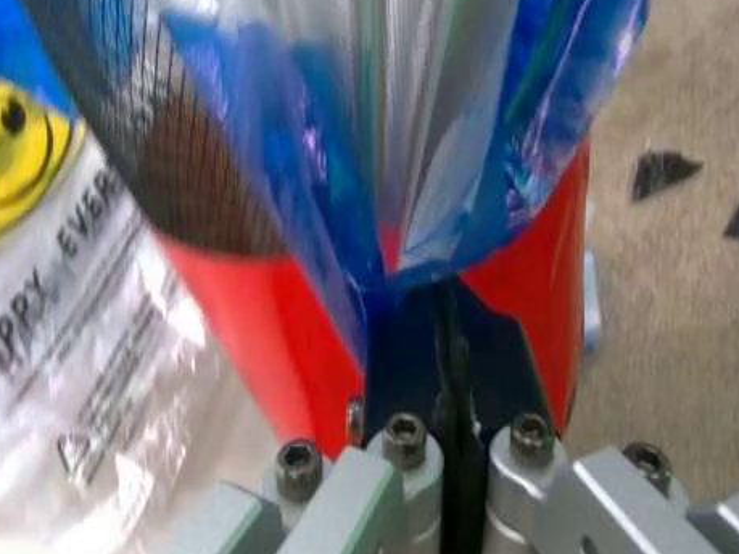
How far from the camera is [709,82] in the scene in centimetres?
48.3

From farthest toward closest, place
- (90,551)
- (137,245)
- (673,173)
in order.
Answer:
(673,173)
(137,245)
(90,551)

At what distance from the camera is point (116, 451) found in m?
0.342

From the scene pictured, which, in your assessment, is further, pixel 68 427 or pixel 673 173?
pixel 673 173

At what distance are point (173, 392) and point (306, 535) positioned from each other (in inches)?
13.10

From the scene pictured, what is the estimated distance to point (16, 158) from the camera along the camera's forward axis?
351 millimetres

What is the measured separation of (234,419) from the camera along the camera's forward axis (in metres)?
0.415

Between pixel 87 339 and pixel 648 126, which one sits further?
pixel 648 126

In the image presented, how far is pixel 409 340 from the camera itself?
10.7 cm

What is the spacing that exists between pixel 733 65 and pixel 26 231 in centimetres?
58.8

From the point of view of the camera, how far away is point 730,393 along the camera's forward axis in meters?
0.334

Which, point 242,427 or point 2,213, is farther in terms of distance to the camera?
point 242,427

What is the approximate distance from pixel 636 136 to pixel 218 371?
43.0 centimetres

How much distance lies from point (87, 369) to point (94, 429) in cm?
3.0

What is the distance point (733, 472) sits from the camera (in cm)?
31.0

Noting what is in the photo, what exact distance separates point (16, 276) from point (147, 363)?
88mm

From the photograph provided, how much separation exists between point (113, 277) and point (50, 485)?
10.8 centimetres

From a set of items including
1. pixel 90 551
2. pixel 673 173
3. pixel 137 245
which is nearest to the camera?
pixel 90 551

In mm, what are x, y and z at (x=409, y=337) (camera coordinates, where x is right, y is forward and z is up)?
(8, 108, -9)

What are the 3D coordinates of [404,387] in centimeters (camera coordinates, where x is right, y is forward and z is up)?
(0.7, 9.8, -1.6)

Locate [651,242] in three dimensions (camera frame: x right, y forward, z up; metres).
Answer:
(0.243, 0.439, 0.022)

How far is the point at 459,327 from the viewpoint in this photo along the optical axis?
112 millimetres

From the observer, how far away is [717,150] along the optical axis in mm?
439
